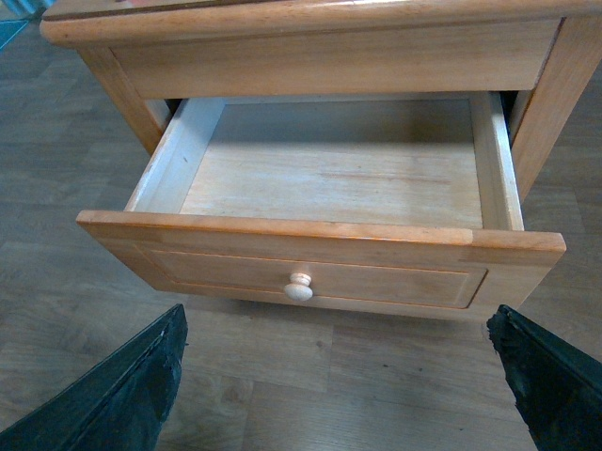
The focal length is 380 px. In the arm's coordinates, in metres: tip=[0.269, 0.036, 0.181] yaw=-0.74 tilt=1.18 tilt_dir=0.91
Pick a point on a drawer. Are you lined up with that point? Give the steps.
Drawer: at (328, 239)
Spot straight below the gripper: below the image
Error right in the image ≈ -0.011 m
Error up in the image ≈ 0.113 m
Image right, in the arm's axes = (cos(yaw), sin(yaw)) = (cos(-0.74), sin(-0.74)) = (0.738, -0.674)
Image up, in the arm's axes = (-sin(yaw), cos(yaw)) = (0.674, 0.738)
Move = error right × image right + error up × image up = -0.011 × (0.738, -0.674) + 0.113 × (0.674, 0.738) = (0.068, 0.091) m
Target = tip + move = (0.269, 0.036) + (0.068, 0.091) = (0.337, 0.127) m
Distance to move = √(0.068² + 0.091²) = 0.114 m
Lined up (within 0.02 m)? 0.114 ≥ 0.02, so no
